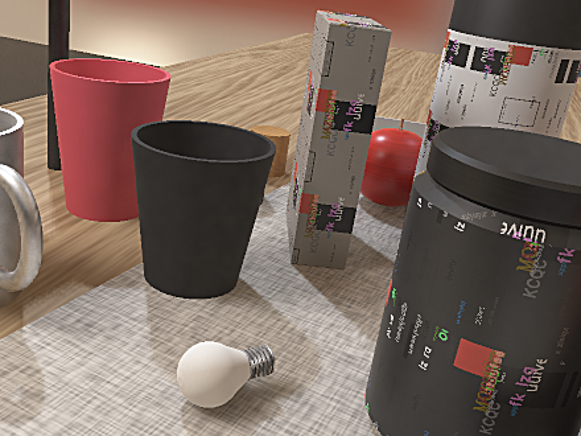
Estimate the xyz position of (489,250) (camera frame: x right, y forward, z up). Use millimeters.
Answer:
(68, 229, -11)

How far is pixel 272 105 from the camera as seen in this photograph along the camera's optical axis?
2.954 feet

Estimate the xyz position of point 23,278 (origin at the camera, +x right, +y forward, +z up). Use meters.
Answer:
(-0.127, 0.303, -0.028)

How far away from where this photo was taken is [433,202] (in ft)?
0.80

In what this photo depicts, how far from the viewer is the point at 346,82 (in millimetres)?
392

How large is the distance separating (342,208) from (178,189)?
12.4 centimetres

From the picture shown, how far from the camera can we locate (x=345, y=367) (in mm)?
332

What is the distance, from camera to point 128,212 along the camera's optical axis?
1.517ft

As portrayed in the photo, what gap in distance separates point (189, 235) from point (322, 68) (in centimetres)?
12.8

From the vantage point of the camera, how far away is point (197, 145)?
0.40 meters

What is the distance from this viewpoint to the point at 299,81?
1.10 meters

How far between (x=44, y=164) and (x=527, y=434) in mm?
442

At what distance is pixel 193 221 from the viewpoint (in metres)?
0.35

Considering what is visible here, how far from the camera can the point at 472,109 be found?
431 mm

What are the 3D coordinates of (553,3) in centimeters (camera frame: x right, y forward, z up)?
(15.5, 39.9, 12.7)
